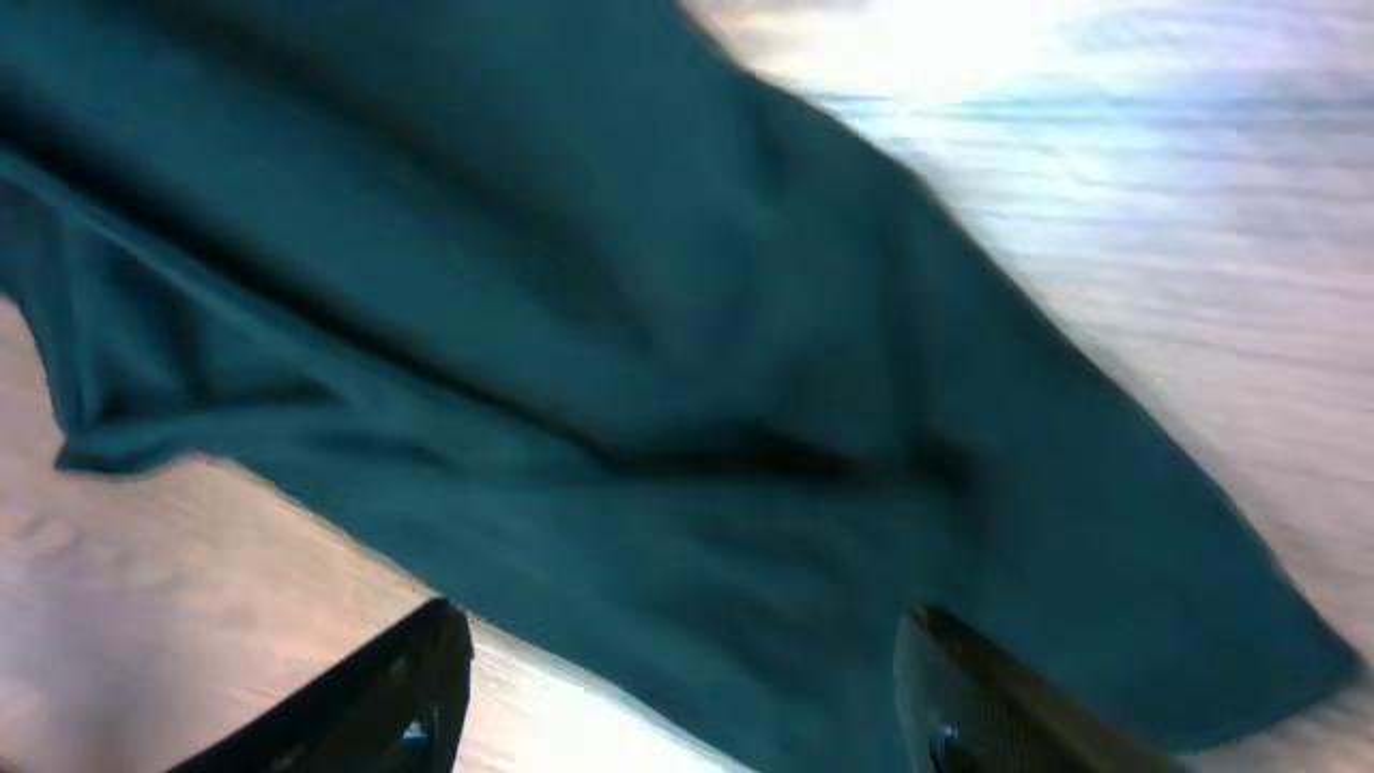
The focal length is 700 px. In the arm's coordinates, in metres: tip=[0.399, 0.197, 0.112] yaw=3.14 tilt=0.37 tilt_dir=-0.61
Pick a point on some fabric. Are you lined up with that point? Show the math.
Fabric: pixel (451, 258)
Where the gripper would land: (807, 418)
Error right in the image ≈ -0.118 m
Error up in the image ≈ 0.045 m
Image right, in the arm's axes = (cos(yaw), sin(yaw)) = (cos(3.14), sin(3.14)) = (-1.000, 0.002)
Image up, in the arm's axes = (-sin(yaw), cos(yaw)) = (-0.002, -1.000)
Move = error right × image right + error up × image up = -0.118 × (-1.000, 0.002) + 0.045 × (-0.002, -1.000) = (0.118, -0.045) m
Target = tip + move = (0.399, 0.197) + (0.118, -0.045) = (0.517, 0.152) m
Distance to move = √(0.118² + (-0.045)²) = 0.126 m
Lined up (within 0.02 m)? 0.126 ≥ 0.02, so no
